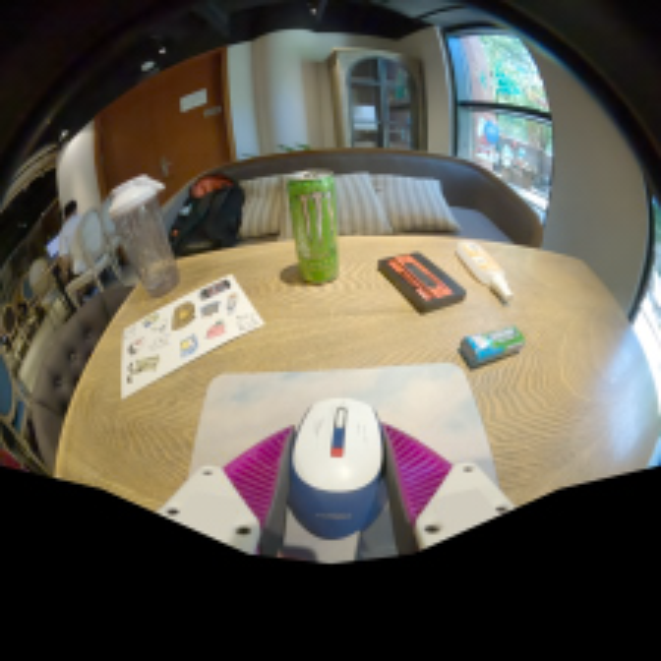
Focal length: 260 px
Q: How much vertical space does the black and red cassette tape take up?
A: roughly 15mm
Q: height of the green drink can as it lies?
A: roughly 150mm
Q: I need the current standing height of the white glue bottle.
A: roughly 21mm
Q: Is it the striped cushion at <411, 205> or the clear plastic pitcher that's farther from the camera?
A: the striped cushion
